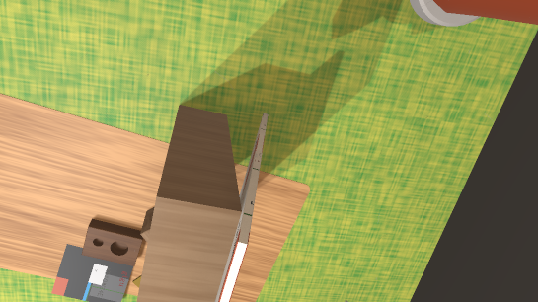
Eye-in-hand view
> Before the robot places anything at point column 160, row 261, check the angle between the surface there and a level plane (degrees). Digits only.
0
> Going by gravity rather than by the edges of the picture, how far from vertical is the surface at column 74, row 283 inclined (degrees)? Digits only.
77
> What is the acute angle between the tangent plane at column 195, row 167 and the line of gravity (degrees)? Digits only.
0
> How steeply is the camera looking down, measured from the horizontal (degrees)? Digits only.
65
